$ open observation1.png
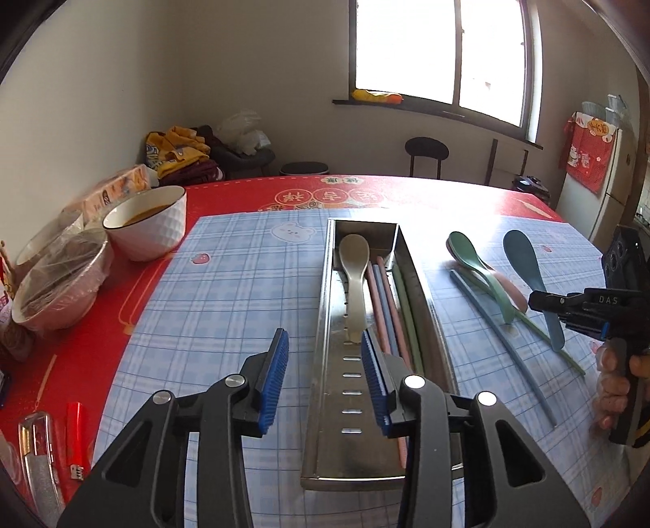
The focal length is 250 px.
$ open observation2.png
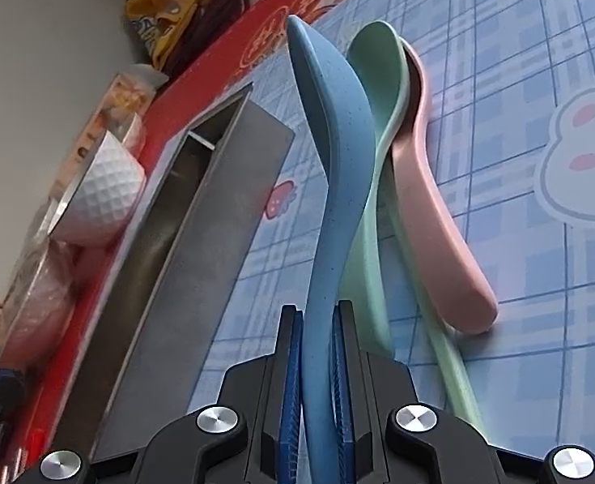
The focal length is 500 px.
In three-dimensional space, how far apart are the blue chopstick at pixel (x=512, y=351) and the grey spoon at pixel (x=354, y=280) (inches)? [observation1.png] 7.2 inches
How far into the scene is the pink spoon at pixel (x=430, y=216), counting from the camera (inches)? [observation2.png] 5.6 inches
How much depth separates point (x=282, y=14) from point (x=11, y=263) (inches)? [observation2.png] 13.1 inches
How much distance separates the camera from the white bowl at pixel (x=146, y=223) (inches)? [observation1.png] 10.3 inches
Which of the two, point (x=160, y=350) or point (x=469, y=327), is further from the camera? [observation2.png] point (x=160, y=350)
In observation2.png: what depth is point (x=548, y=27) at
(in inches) 6.3 inches
